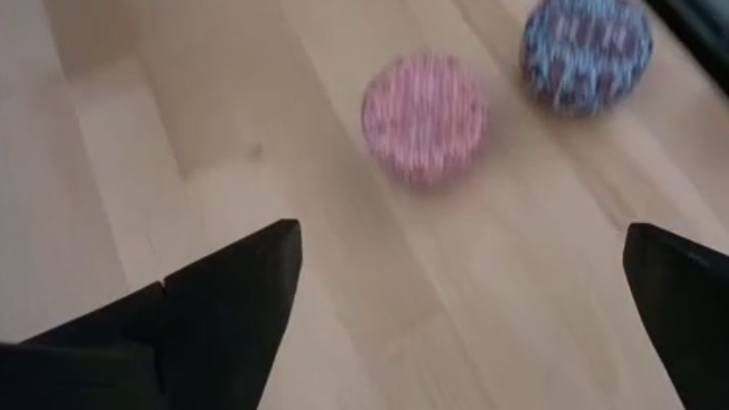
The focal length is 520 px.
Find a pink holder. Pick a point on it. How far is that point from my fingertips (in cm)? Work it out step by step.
Where the fingertips would meet: at (461, 243), depth ≈ 11.0 cm
Pink holder: at (425, 121), depth ≈ 24.7 cm
Ahead = object depth - fingertip depth = 24.7 - 11.0 = 13.7 cm
Right of the fingertips ≈ -0.4 cm
Down from the fingertips ≈ -3.5 cm
Straight-line distance = √(ahead² + right² + down²) = √(13.7² + (-0.4)² + (-3.5)²) = 14.1 cm
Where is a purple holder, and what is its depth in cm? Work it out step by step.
Position in the image: (585, 48)
Opposite edges: (520, 50), (652, 50)
Apparent size = 652 - 520 = 132 px
Physical size ≈ 6.2 cm
Depth = focal length × physical size / apparent size = 520 × 6.2 / 132 = 24.4 cm
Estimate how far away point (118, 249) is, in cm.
28.0
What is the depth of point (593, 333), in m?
0.242
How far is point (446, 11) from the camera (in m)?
0.313
